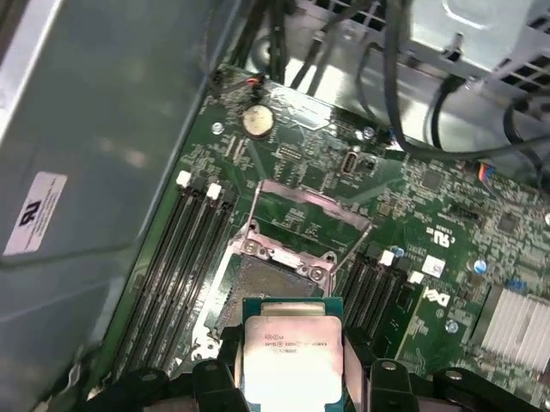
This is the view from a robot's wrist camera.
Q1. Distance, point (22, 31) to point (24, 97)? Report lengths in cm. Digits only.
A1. 1.5

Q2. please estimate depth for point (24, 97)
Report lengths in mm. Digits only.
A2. 83

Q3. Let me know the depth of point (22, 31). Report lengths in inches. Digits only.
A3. 3.2

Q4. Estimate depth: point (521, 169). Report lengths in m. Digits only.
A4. 0.242

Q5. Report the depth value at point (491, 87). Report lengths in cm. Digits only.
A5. 24.3

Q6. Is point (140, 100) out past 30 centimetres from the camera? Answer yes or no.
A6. No

